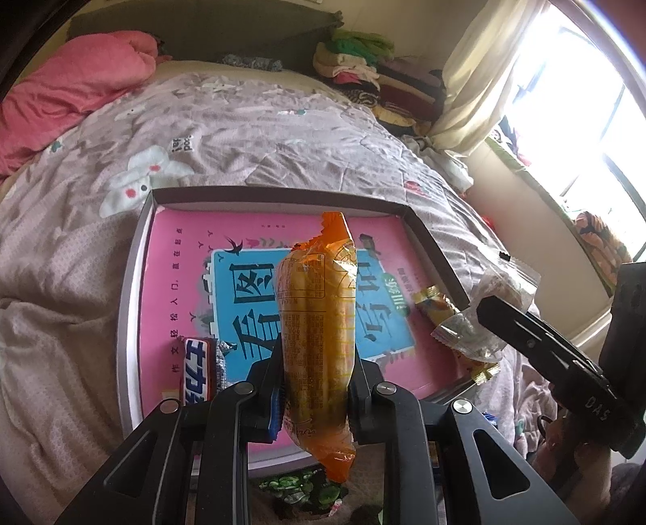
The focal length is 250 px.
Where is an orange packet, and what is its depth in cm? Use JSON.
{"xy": [317, 323], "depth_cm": 8.3}
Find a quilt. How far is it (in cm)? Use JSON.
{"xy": [283, 133], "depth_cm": 42.1}
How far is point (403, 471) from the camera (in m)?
0.044
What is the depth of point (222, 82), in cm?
55.6
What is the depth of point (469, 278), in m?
0.281
